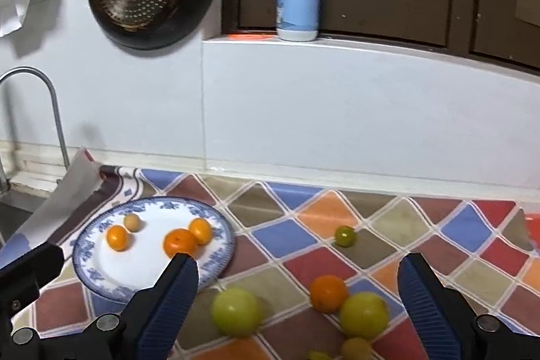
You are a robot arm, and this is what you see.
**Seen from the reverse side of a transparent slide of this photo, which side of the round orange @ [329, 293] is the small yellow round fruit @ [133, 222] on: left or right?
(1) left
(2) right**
2

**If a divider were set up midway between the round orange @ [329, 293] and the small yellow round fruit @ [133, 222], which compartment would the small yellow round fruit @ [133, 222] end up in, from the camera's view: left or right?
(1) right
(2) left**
2

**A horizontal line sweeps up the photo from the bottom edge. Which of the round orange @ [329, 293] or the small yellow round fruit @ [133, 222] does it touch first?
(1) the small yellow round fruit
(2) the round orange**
2

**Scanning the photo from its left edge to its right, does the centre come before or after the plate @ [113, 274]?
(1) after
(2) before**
1

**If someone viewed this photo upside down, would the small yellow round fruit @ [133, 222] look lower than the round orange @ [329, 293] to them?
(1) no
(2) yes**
2

